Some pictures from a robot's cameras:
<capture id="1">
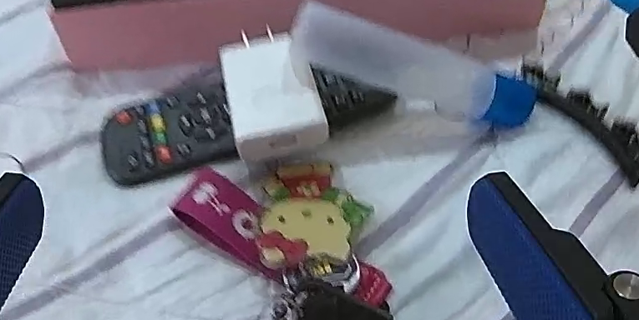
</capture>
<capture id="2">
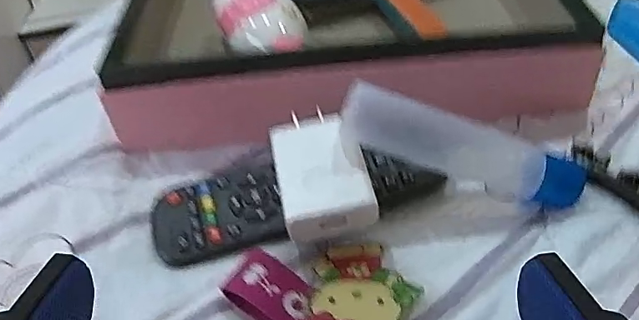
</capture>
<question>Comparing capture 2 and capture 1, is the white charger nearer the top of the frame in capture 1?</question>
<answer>yes</answer>
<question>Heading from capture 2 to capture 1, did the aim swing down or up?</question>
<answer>down</answer>
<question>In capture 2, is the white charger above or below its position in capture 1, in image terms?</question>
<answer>below</answer>
